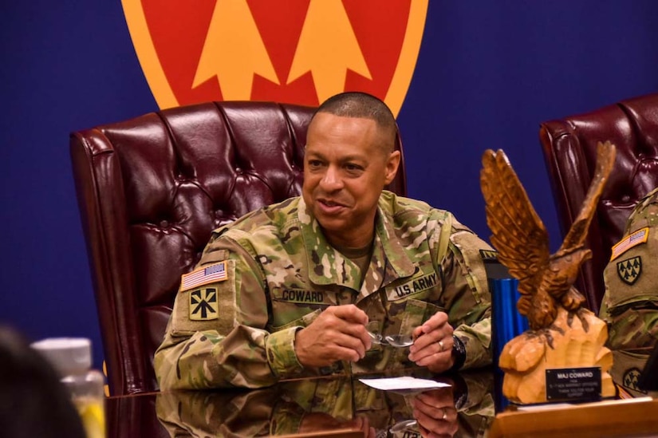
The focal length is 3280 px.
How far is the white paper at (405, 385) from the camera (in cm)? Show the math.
Endpoints: (363, 384), (448, 384)
True size: about 14.2 cm
Size in the image = 448 - 363 = 85 px
Depth = focal length * true size / size in the image = 3280 * 14.2 / 85 = 548.0 cm
